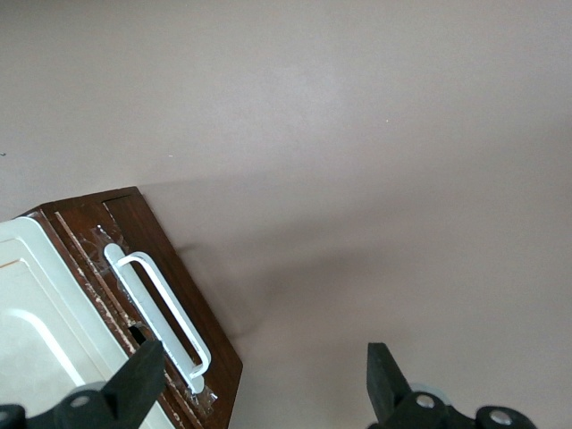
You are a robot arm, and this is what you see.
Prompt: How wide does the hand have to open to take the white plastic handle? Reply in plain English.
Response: Width-wise, the white plastic handle comes in at 4.3 cm.

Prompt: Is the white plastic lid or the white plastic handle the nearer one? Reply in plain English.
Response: Comparing the white plastic lid with the white plastic handle, the nearer to the camera is the white plastic lid.

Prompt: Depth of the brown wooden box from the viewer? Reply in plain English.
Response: The distance between the lens and the brown wooden box is 37.8 cm.

